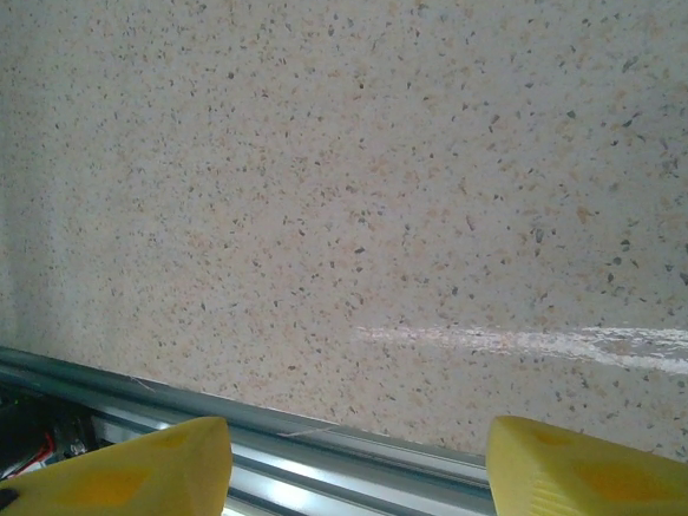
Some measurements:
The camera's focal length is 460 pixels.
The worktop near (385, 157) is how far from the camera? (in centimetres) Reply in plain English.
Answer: The worktop near (385, 157) sits 20 cm from the camera.
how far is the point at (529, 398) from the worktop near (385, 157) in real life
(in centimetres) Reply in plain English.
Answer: The worktop near (385, 157) and the point at (529, 398) are 12 cm apart.
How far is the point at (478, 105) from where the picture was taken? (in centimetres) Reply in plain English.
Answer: The distance from the camera to the point at (478, 105) is 17 cm.
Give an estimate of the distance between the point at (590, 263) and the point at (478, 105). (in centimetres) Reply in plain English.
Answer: The distance of the point at (590, 263) from the point at (478, 105) is about 7 cm.
